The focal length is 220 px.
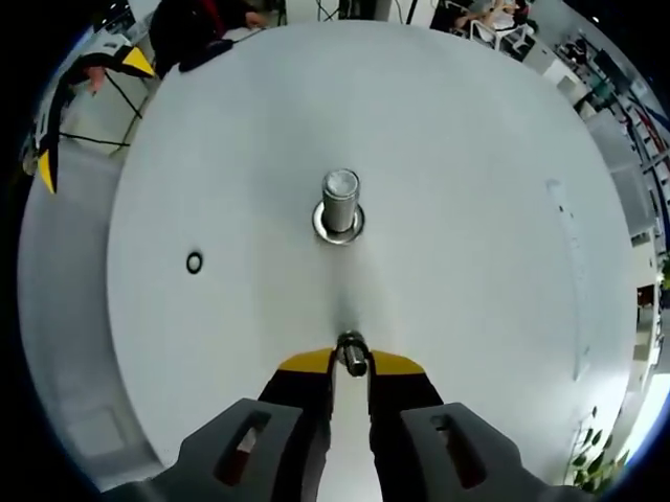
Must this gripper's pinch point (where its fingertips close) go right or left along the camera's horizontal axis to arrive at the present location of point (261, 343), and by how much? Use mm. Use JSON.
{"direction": "left", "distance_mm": 64}

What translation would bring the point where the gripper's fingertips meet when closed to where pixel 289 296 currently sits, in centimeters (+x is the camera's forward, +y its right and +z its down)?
(2.9, -4.2, -3.3)

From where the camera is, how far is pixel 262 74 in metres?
0.20

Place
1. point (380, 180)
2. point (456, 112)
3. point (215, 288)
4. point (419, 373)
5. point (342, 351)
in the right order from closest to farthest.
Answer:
point (419, 373), point (342, 351), point (215, 288), point (380, 180), point (456, 112)

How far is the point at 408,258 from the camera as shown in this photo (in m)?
0.16

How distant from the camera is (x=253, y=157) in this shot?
177 millimetres

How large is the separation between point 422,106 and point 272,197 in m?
0.19

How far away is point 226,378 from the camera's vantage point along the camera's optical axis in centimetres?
13.9

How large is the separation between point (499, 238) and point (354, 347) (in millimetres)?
164

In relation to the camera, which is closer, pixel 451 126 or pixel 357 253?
pixel 357 253

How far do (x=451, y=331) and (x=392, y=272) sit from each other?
69 millimetres

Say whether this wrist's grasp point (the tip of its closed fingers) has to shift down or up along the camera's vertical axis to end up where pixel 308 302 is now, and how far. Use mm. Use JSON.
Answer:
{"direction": "up", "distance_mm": 28}

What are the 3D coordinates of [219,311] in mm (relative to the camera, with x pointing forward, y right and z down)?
(150, -96, 43)

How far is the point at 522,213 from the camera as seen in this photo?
7.01 inches

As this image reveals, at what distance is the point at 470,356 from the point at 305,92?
0.31 metres

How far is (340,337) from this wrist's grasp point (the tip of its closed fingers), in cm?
2.6

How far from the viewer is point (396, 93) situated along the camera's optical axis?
0.20 meters

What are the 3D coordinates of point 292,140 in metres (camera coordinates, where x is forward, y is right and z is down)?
(0.181, -0.046, -0.106)

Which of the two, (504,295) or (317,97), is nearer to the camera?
(504,295)

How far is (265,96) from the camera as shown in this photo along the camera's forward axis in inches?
7.67

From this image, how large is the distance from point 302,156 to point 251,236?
0.08 metres

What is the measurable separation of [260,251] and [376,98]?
199 millimetres

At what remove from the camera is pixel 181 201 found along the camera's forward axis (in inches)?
6.55

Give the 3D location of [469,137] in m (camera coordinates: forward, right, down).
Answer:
(0.193, 0.142, -0.132)

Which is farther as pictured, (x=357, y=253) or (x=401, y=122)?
(x=401, y=122)

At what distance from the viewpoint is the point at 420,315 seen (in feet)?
0.51

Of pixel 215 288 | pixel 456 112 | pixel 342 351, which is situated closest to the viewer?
pixel 342 351
